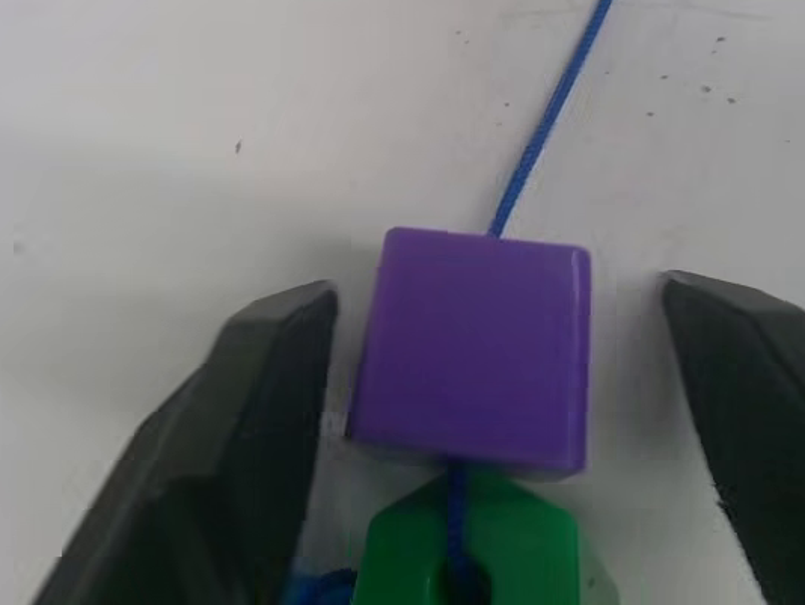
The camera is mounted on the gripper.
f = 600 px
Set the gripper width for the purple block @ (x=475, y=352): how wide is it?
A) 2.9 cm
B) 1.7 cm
A
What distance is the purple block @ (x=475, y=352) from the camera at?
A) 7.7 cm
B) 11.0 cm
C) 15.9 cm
A
